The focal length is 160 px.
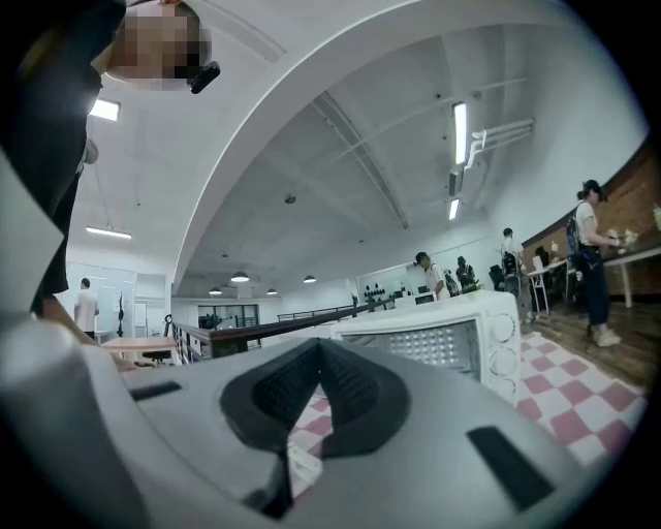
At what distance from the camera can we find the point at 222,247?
485.4 cm

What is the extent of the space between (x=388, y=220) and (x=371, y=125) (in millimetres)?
3452

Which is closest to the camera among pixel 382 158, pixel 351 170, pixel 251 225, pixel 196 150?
pixel 196 150

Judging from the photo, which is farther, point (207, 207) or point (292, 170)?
point (292, 170)

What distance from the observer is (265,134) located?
2.675 ft

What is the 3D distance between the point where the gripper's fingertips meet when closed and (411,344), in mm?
545

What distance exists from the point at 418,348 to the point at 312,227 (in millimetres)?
4628

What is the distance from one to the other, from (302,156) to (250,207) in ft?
5.831

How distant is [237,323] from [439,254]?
810.5 cm

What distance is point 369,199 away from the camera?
3.806m

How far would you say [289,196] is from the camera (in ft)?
8.099

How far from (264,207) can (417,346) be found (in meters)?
3.864

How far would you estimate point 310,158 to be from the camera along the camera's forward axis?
8.066 ft

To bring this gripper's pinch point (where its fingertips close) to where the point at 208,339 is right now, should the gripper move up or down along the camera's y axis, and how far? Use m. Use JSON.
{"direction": "down", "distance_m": 0.339}

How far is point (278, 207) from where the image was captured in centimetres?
360.7

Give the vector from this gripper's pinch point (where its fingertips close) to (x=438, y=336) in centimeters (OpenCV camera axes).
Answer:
(38.8, 18.7, 31.2)

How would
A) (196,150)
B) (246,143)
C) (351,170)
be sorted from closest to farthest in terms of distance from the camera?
(246,143) → (196,150) → (351,170)

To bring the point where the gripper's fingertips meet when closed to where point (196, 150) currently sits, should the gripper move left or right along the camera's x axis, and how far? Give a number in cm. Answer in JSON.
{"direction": "left", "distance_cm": 198.8}

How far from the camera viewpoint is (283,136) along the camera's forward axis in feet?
6.490

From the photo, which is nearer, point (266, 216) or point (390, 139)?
point (390, 139)

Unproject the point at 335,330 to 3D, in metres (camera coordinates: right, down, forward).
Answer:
(0.033, 0.181, 0.404)

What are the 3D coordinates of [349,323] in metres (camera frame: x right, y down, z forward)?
(0.069, 0.157, 0.388)

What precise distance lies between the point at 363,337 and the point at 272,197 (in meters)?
3.512

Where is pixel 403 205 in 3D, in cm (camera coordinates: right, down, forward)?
(229.1, -167.3, 401.4)

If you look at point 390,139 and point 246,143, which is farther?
point 390,139

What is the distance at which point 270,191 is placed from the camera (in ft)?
10.084

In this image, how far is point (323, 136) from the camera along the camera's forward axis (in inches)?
81.97
